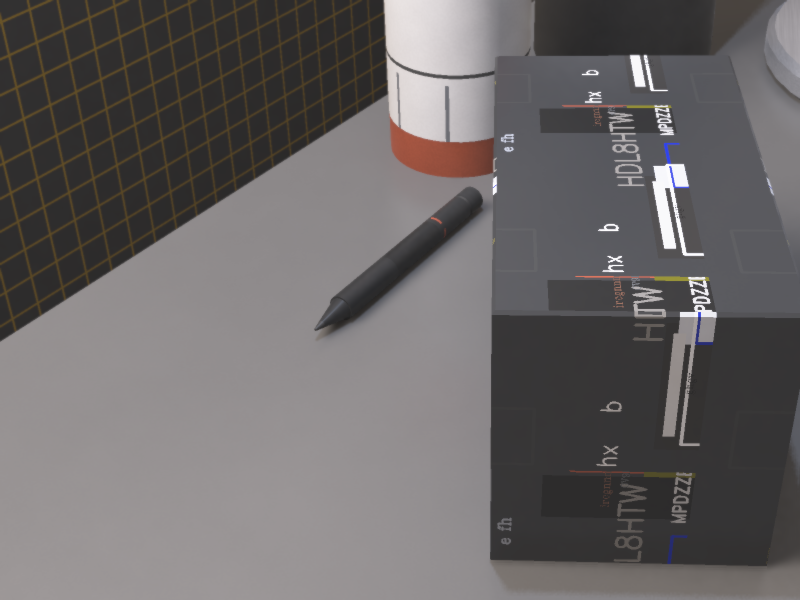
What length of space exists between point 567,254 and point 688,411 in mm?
45

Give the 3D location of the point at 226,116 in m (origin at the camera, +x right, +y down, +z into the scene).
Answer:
(-0.132, -0.140, 0.996)

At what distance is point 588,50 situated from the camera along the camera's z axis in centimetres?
53.5

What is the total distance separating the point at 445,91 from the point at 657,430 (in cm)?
19.8

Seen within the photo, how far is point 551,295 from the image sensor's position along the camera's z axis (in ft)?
0.949

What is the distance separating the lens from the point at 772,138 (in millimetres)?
501

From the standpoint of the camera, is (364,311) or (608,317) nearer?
(608,317)

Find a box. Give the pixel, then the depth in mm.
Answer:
(636, 315), 283 mm

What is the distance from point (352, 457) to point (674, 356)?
0.110 m

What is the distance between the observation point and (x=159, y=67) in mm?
921

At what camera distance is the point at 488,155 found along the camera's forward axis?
18.97 inches

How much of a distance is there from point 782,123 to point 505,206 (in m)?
0.231

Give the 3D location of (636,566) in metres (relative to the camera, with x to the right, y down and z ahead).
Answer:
(0.059, 0.067, 0.328)

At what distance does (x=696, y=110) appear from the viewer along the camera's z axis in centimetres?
35.6

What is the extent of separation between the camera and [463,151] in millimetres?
479

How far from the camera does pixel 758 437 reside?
0.301 metres

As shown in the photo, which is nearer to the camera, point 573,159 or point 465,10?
point 573,159

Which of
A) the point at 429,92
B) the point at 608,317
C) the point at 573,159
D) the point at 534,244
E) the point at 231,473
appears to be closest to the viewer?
the point at 608,317
